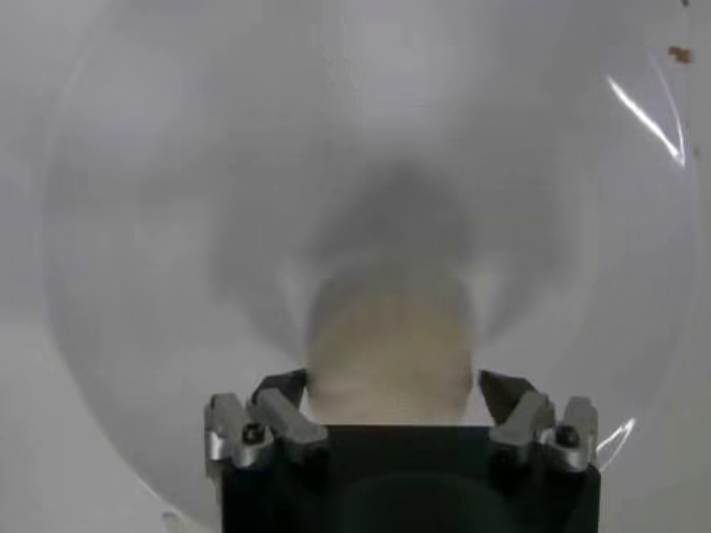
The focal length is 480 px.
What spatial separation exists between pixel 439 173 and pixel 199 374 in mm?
160

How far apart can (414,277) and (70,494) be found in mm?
202

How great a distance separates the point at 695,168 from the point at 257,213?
0.816 ft

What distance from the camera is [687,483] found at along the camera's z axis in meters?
0.273

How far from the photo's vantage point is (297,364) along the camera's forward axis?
24.4cm

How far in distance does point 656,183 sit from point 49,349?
1.057ft

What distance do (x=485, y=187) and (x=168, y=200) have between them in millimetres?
160

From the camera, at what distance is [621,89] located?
0.795 feet

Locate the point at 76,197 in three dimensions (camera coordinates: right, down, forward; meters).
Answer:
(-0.129, -0.032, 0.222)

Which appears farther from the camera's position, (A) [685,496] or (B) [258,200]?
(A) [685,496]

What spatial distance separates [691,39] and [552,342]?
0.190m

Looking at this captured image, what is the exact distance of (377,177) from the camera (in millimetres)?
244

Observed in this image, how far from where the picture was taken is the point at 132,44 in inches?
8.47

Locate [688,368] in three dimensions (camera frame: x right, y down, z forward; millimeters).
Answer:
(196, 60, 270)

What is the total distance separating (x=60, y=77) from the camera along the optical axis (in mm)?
229

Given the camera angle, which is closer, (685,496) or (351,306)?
(351,306)

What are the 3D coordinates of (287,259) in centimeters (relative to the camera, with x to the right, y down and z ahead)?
(-3.4, -0.3, 24.1)

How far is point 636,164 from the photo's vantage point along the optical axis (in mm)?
248

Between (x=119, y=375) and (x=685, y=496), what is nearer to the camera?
(x=119, y=375)

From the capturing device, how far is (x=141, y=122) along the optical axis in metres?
0.223

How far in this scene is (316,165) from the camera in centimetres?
24.0
